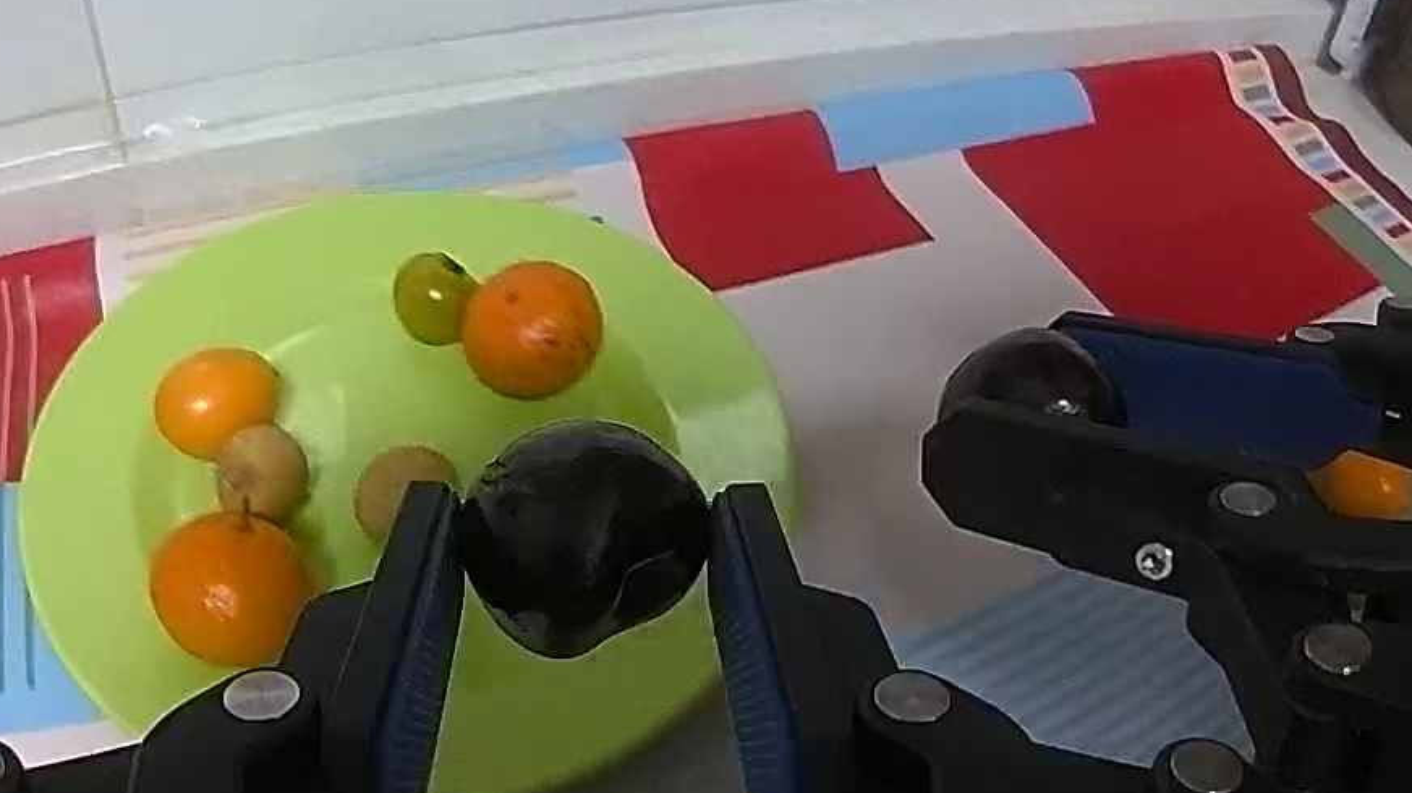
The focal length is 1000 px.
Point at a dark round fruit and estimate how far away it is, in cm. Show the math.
Position in the image: (582, 530)
Opposite edges: (487, 608), (674, 459)
Apparent size = √((674 - 487)² + (608 - 459)²) = 239 px
Physical size ≈ 2.8 cm
Distance from the camera = focal length × physical size / apparent size = 1000 × 2.8 / 239 = 11.7 cm
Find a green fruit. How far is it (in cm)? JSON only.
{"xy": [429, 288], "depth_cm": 29.9}
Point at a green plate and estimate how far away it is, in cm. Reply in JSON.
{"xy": [293, 288], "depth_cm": 31.6}
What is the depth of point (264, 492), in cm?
24.3
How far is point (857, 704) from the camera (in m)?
0.079
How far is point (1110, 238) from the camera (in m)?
0.375
